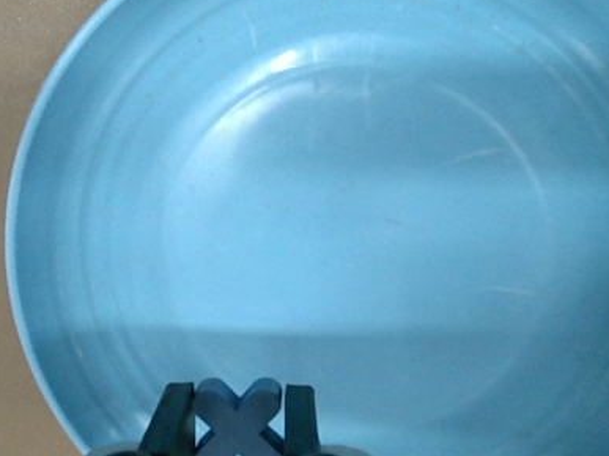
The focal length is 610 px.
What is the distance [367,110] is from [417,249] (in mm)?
44

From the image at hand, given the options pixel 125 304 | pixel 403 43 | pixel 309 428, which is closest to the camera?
pixel 309 428

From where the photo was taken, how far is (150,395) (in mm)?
200

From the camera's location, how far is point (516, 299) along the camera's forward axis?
0.19 m

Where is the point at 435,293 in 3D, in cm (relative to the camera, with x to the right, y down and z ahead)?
(3.9, 2.0, 18.8)

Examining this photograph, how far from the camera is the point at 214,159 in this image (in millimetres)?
182

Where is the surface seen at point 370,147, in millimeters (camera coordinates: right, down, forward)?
(19, -24, 178)

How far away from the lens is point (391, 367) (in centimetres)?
19.5

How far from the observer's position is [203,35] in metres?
0.17

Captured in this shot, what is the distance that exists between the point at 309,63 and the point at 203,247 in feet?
0.21

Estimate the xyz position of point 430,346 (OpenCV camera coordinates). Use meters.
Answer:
(0.039, 0.037, 0.192)

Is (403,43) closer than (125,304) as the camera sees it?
Yes

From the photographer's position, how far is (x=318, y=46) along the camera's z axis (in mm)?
171

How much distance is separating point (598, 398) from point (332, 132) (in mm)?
111

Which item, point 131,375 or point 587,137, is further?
point 131,375

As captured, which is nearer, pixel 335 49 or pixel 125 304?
pixel 335 49

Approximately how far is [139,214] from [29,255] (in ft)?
0.11

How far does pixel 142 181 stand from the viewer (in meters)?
0.18

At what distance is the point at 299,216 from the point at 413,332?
0.05 m

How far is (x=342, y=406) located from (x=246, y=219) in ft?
0.23

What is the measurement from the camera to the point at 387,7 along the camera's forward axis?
16.6cm

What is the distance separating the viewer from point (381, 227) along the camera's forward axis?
0.604 feet

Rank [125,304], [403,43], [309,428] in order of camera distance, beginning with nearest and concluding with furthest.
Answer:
[309,428] → [403,43] → [125,304]
